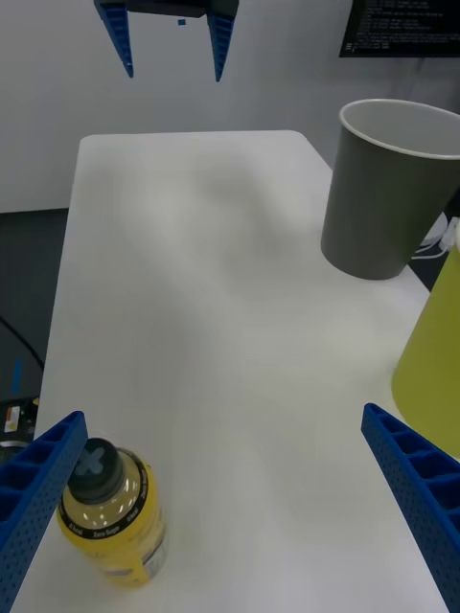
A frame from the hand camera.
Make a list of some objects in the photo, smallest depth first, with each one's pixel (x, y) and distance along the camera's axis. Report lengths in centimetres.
yellow bottle: [108, 508], 21.6 cm
yellow bottle: [425, 380], 40.8 cm
gray cup: [397, 168], 48.2 cm

